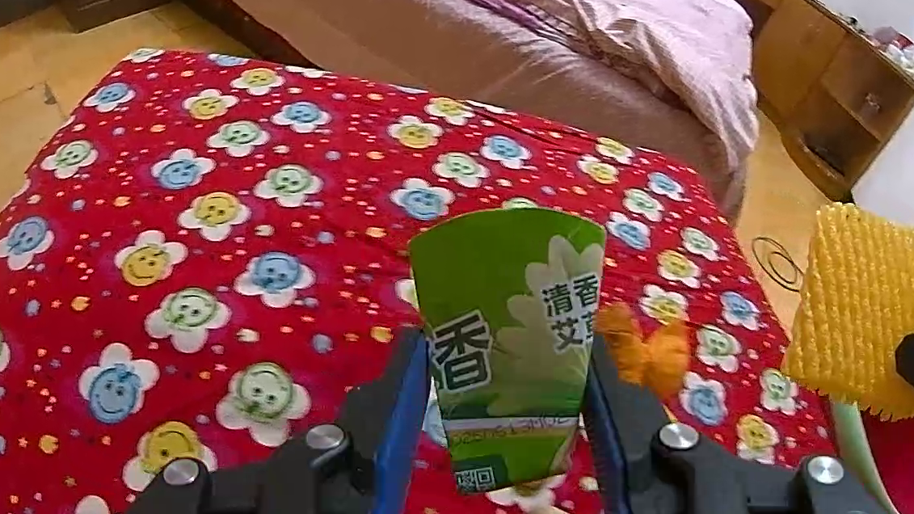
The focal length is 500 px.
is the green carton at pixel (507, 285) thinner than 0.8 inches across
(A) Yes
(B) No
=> (B) No
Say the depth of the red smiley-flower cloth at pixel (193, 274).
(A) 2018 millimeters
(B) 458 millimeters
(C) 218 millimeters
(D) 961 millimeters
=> (C) 218 millimeters
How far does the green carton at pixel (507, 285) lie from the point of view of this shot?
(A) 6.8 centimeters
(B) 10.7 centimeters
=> (B) 10.7 centimeters
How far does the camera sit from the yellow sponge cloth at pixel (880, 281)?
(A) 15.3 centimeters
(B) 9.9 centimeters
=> (A) 15.3 centimeters
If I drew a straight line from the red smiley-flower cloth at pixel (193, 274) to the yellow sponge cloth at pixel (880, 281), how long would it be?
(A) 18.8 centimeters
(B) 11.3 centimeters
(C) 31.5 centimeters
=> (C) 31.5 centimeters
